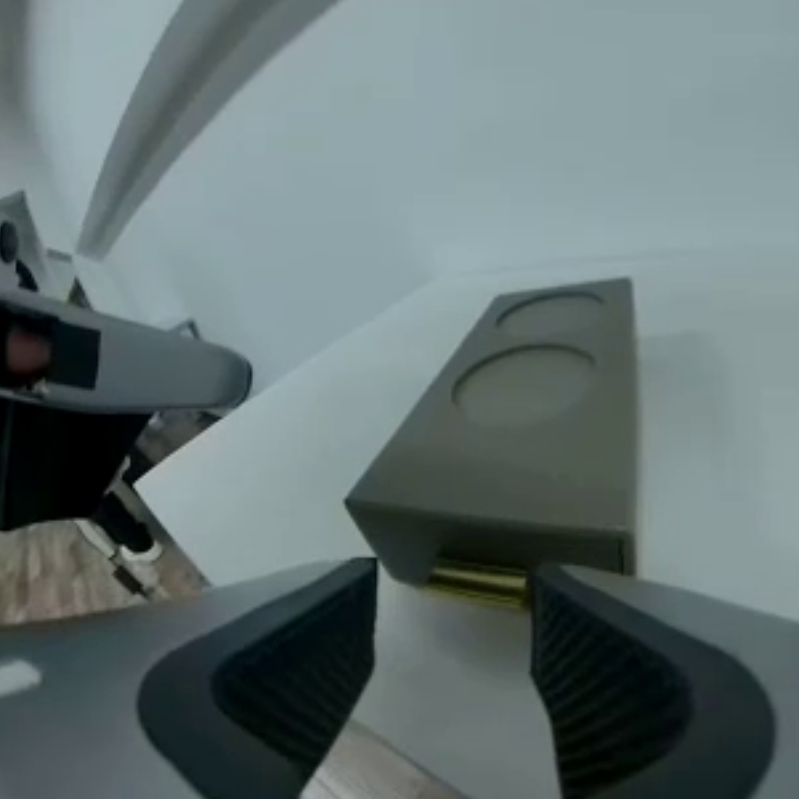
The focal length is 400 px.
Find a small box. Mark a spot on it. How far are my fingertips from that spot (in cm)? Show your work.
Where the fingertips would meet: pixel (430, 558), depth ≈ 10.7 cm
Small box: pixel (513, 465), depth ≈ 16.4 cm
Forward = object depth - fingertip depth = 16.4 - 10.7 = 5.7 cm
Right of the fingertips ≈ 3.1 cm
Down from the fingertips ≈ -1.3 cm
Total distance = sqrt(forward^2 + right^2 + down^2) = sqrt(5.7^2 + 3.1^2 + (-1.3)^2) = 6.6 cm
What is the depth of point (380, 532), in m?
0.171
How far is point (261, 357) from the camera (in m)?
1.469
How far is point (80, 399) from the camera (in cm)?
9.5
